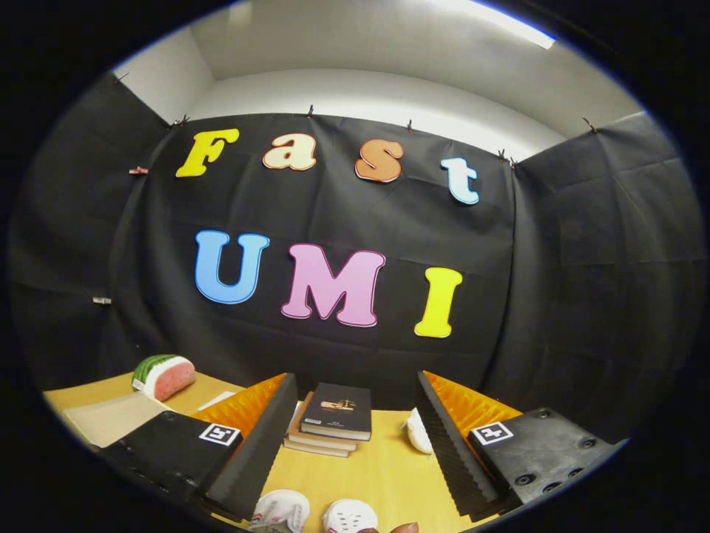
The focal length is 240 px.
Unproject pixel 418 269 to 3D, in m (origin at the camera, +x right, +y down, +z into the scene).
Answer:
(0.255, 0.014, 0.947)

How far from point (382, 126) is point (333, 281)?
93.2 cm

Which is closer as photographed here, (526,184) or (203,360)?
(203,360)

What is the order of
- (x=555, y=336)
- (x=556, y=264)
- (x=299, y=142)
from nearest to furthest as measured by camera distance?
(x=555, y=336)
(x=556, y=264)
(x=299, y=142)

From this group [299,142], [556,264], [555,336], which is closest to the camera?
[555,336]

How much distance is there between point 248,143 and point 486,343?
5.165 feet

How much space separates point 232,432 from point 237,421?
0.063 feet

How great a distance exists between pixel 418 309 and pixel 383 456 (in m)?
0.635

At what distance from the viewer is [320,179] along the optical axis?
3.162ft

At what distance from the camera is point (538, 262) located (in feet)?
3.040

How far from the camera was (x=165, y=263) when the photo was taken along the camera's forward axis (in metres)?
0.863

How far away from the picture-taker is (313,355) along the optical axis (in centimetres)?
86.2

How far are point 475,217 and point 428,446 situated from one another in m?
1.047

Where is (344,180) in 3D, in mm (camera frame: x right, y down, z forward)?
(-47, -417, 974)

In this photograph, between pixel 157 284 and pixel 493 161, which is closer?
pixel 157 284

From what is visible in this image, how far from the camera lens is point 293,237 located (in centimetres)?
92.8

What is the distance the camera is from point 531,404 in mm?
659

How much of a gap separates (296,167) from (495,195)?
97.7cm

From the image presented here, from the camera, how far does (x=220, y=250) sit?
90.3 centimetres

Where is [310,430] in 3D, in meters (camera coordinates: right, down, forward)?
(-0.106, 0.427, 0.427)

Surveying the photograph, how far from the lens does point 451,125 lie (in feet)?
3.799

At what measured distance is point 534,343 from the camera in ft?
2.669
